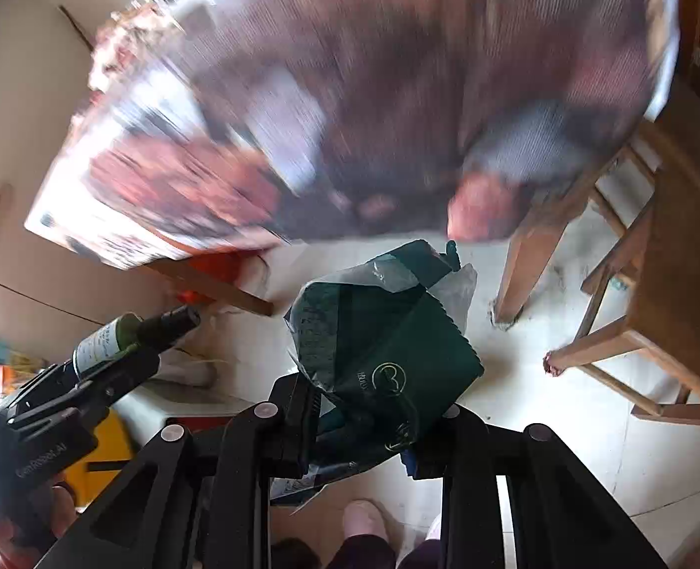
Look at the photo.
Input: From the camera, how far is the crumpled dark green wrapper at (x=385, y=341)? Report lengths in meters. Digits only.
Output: 0.080
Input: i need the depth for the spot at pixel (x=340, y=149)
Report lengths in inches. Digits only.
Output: 5.9
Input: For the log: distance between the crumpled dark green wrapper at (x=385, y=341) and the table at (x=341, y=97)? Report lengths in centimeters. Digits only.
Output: 10.3
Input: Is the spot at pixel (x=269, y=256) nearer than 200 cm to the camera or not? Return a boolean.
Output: true
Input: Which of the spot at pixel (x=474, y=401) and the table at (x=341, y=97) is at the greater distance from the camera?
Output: spot at pixel (x=474, y=401)
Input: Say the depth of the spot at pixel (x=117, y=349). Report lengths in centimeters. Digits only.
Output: 13.7
